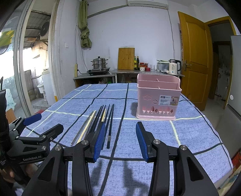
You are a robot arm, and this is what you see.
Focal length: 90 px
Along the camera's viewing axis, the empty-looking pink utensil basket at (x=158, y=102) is 0.28 meters out.
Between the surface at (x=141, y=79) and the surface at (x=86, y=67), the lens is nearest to the surface at (x=141, y=79).
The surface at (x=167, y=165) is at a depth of 0.05 meters.
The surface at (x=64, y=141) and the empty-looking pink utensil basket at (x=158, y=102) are 0.31 meters apart.
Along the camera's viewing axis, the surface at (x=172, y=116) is 0.28 meters out.
